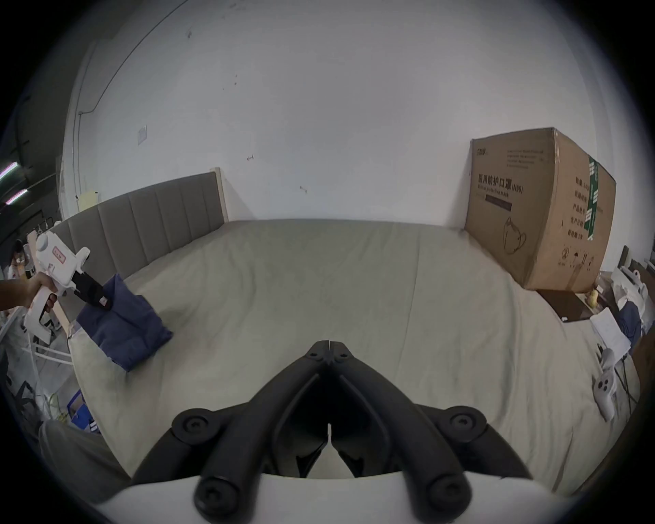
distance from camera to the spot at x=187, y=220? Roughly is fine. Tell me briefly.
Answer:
Measured from the camera, the spot at x=187, y=220 is 0.88m away.
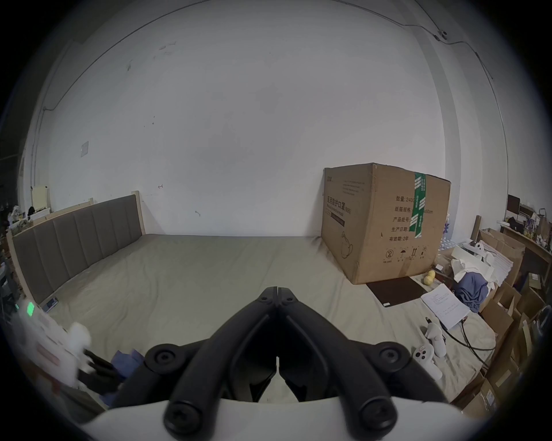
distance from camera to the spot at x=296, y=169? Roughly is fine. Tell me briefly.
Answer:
Measured from the camera, the spot at x=296, y=169 is 1.09m away.
